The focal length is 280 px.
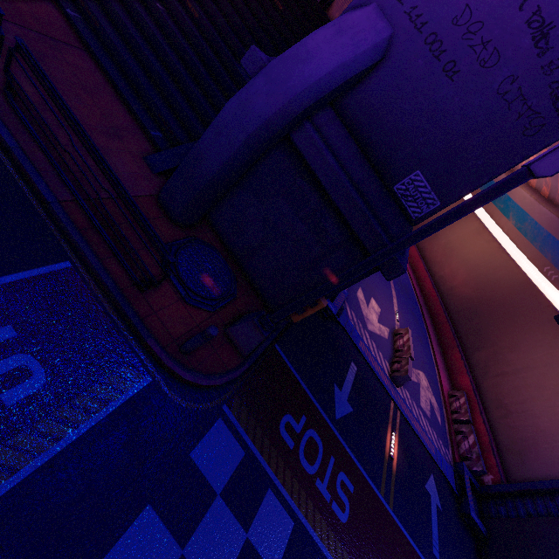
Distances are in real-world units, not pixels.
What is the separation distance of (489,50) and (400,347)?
12967 mm

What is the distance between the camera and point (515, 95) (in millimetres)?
5145

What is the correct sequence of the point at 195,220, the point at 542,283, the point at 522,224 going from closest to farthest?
1. the point at 195,220
2. the point at 542,283
3. the point at 522,224

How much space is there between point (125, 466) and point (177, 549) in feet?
4.91

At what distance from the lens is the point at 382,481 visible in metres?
8.77

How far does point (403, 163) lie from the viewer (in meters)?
6.22

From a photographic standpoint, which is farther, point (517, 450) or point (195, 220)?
point (517, 450)

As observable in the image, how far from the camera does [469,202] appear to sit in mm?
4242

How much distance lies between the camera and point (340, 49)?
5.46 meters

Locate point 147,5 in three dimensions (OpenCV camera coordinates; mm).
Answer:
(-4538, -9391, 9586)

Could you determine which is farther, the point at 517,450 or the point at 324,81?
the point at 517,450

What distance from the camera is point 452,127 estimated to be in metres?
5.68

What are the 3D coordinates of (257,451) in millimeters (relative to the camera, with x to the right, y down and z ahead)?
(-486, 3747, 6102)

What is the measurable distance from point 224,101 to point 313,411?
34.4 feet

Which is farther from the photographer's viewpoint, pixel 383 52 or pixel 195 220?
pixel 195 220

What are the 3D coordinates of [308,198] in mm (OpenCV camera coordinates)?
(725, -2003, 6930)

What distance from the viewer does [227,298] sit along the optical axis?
738cm

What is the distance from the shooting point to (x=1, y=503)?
3303 mm

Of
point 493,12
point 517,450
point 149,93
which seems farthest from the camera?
point 517,450

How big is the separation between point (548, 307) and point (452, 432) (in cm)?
1218

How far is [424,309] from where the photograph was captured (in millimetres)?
25109

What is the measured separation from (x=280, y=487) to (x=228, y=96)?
1188cm

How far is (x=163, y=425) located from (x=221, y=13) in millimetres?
14175
